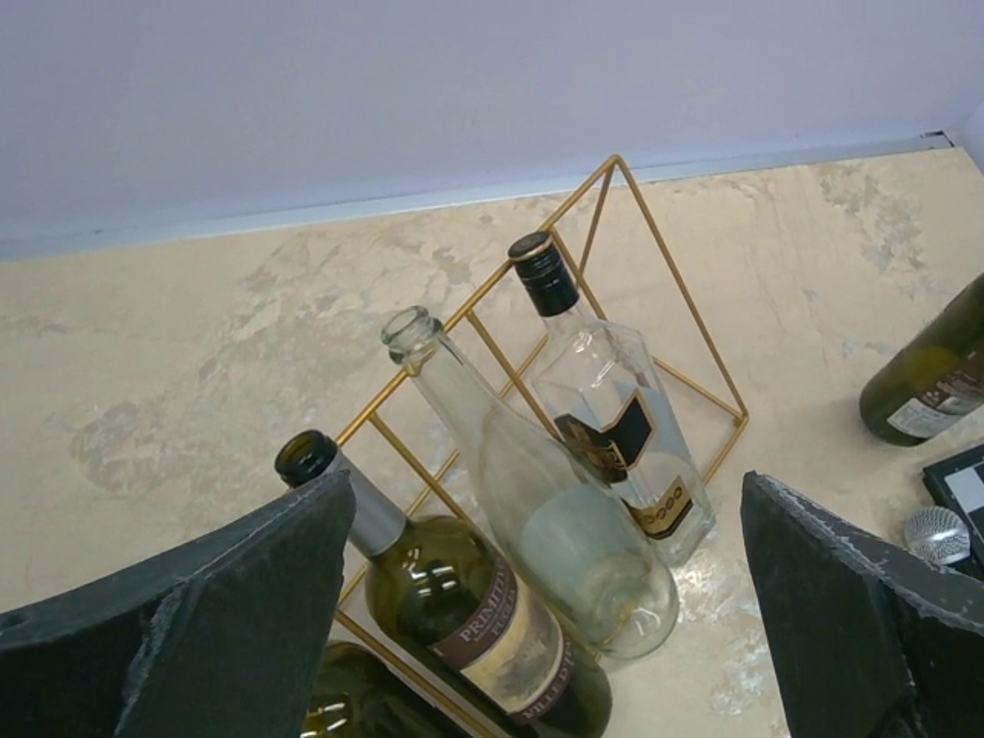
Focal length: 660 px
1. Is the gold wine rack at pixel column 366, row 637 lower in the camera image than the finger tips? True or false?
True.
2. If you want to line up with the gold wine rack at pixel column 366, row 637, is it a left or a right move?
left
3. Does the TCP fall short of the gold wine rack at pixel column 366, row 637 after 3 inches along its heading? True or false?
false
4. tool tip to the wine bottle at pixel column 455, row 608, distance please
That's about 0.229 meters.
